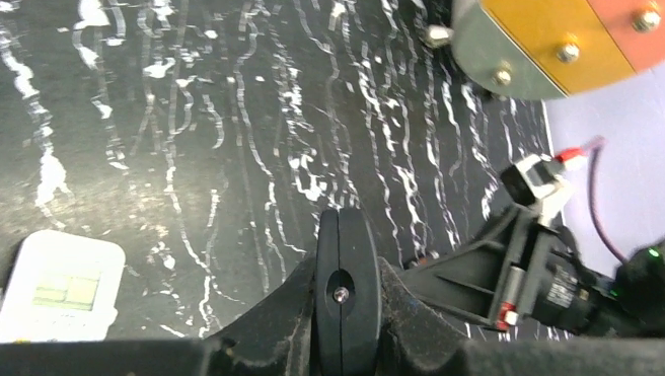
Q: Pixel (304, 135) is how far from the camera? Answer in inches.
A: It's 15.2 in away.
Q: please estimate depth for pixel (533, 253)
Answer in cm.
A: Depth: 32.6 cm.
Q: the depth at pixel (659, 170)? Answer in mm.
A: Depth: 674 mm.
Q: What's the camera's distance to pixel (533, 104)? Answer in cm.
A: About 71.3 cm from the camera.
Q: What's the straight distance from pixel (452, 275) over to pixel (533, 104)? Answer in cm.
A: Roughly 48.7 cm in a straight line.
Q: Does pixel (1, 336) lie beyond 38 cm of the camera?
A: no
